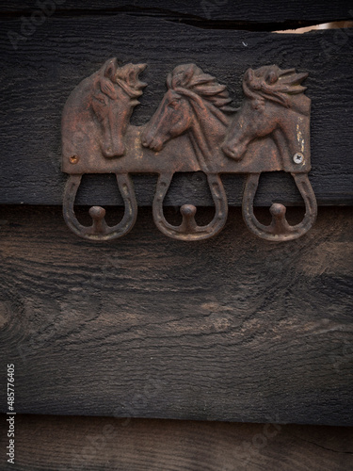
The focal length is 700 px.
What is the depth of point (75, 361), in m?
0.673
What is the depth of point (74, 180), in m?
0.628
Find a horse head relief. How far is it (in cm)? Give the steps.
Pixel: (188, 143)
Edge pixels: (62, 143), (309, 145)
Apparent size = sqrt((309 - 62)^2 + (145 - 143)^2) = 247 px
Real size: about 21.5 cm
Depth = focal length * real size / apparent size = 700 * 21.5 / 247 = 60.9 cm
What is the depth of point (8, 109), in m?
0.633
